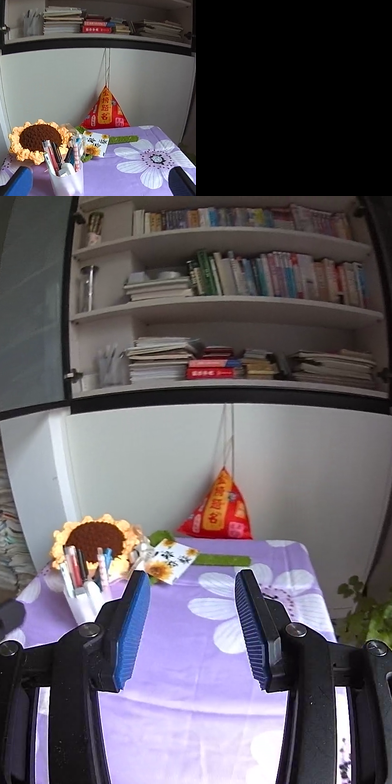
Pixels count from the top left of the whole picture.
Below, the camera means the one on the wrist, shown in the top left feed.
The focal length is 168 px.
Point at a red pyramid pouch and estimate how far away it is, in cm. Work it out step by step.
Pixel: (105, 112)
Edge pixels: (95, 105), (129, 125)
Size in the image = √((129 − 95)² + (125 − 105)²) = 39 px
Actual size ≈ 17.7 cm
Depth = focal length × actual size / size in the image = 168 × 17.7 / 39 = 76.2 cm
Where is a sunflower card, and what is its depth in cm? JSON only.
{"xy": [97, 144], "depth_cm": 52.1}
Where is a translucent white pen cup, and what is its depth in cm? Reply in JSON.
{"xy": [68, 185], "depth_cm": 31.3}
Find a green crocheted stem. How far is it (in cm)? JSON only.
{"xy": [123, 139], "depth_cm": 57.3}
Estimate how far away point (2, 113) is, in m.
0.726
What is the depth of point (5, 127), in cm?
75.8
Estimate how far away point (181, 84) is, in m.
0.890
